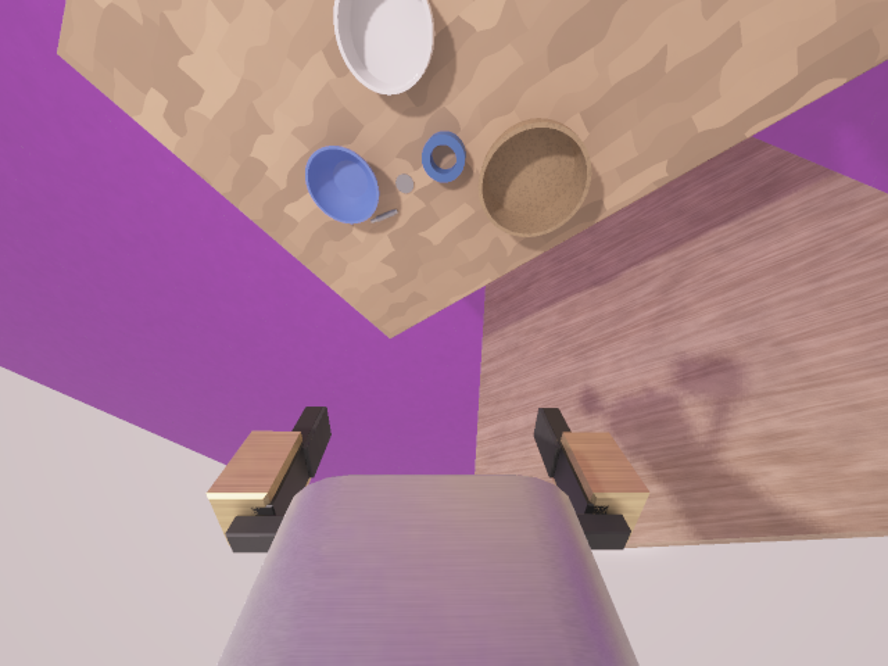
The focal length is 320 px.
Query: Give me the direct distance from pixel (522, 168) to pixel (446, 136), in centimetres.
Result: 10.0 cm.
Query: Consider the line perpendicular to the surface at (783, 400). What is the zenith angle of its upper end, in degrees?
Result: 90°.
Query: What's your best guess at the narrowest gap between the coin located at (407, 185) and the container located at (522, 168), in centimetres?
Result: 9.2 cm.
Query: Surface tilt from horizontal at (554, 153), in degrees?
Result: 0°.
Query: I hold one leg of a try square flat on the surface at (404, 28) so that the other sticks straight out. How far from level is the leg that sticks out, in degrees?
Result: 90°.
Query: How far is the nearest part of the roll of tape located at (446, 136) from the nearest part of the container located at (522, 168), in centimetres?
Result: 2.2 cm.
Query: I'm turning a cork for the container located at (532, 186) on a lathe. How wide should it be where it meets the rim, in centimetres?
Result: 11.3 cm.
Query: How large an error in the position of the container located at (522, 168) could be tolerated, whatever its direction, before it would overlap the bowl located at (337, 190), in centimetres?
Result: 12.6 cm.
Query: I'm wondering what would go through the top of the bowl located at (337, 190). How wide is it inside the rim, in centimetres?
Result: 8.8 cm.
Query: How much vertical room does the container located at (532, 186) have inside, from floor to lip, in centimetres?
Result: 4.8 cm.
